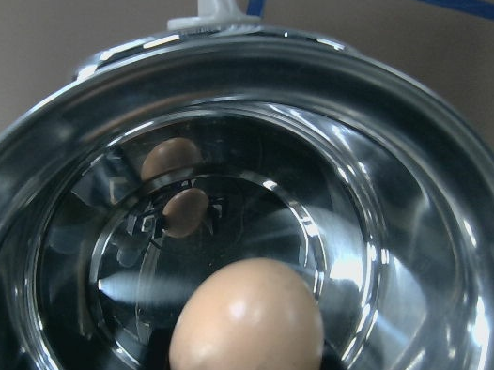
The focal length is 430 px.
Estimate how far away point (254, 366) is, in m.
0.118
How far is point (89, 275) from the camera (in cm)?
23.3
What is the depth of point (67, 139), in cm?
14.8
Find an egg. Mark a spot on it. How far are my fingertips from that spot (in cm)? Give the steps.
Where the fingertips would meet: at (235, 352), depth ≈ 16.0 cm
Egg: at (247, 346), depth ≈ 11.9 cm
Forward = object depth − fingertip depth = 11.9 − 16.0 = -4.1 cm
Right of the fingertips ≈ 0.0 cm
Down from the fingertips ≈ -1.7 cm
Total distance = √(forward² + right² + down²) = √((-4.1)² + 0.0² + (-1.7)²) = 4.4 cm
